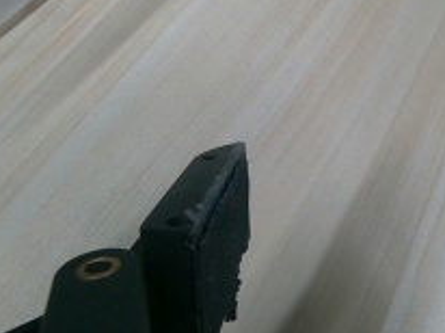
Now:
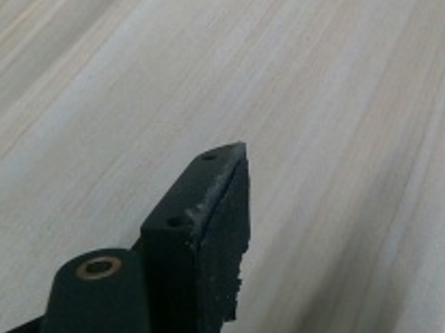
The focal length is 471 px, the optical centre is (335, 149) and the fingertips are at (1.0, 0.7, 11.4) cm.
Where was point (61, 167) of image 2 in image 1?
[112, 157]
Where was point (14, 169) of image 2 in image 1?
[68, 157]
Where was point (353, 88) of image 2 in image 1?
[384, 95]
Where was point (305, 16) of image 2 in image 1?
[340, 25]
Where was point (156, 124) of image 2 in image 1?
[200, 120]
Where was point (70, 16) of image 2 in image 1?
[121, 16]
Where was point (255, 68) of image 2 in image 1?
[293, 72]
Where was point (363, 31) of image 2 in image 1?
[395, 41]
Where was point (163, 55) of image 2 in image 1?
[207, 56]
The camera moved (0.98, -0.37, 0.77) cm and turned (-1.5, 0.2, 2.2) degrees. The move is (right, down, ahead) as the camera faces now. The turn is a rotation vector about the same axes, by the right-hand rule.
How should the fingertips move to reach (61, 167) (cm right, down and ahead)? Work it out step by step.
In image 1: (112, 157)
Lens distortion: small
Without the rotation = (112, 157) rotated by (1.5, -0.2, -2.2) degrees = (110, 153)
Shift in x = 110 - 61 = 49 px
Pixels from centre = 110 - 335 = -225 px
Depth = (focal length × move right - pixels from centre × move ahead) / shift = (471 × 0.98 - (-225) × 0.77) / 49 = (461.58 - (-173.25)) / 49 = 634.83 / 49 = 13.0 cm
Right of the camera = (x - centre x) × depth / focal length = (61 - 335) × 13.0 / 471 = -7.6 cm
Down from the camera = (y - centre y) × depth / focal length = (167 - 149) × 13.0 / 471 = 0.5 cm
From the fingertips = (right, down, depth) - fingertips = (-7.6, 0.5, 13.0) - (1.0, 0.7, 11.4) = (-8.6, -0.2, 1.6) cm
Between the fingers? no
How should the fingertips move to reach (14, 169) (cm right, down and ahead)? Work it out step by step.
In image 1: (68, 157)
Lens distortion: small
Without the rotation = (68, 157) rotated by (1.5, -0.2, -2.2) degrees = (66, 155)
Shift in x = 66 - 14 = 52 px
Pixels from centre = 66 - 335 = -269 px
Depth = (focal length × move right - pixels from centre × move ahead) / shift = (471 × 0.98 - (-269) × 0.77) / 52 = (461.58 - (-207.13)) / 52 = 668.71 / 52 = 12.9 cm
Right of the camera = (x - centre x) × depth / focal length = (14 - 335) × 12.9 / 471 = -8.8 cm
Down from the camera = (y - centre y) × depth / focal length = (169 - 149) × 12.9 / 471 = 0.5 cm
From the fingertips = (right, down, depth) - fingertips = (-8.8, 0.5, 12.9) - (1.0, 0.7, 11.4) = (-9.8, -0.2, 1.5) cm
Between the fingers? no
